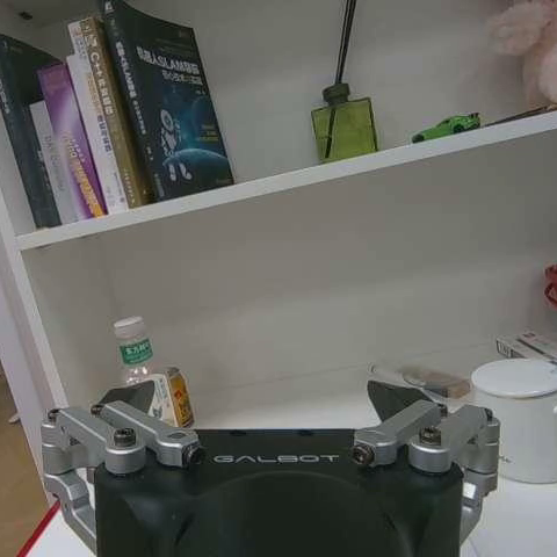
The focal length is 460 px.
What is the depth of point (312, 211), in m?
0.743
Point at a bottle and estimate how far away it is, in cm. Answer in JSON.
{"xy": [344, 124], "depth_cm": 67.8}
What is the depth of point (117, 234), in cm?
78.2
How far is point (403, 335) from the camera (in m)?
0.769
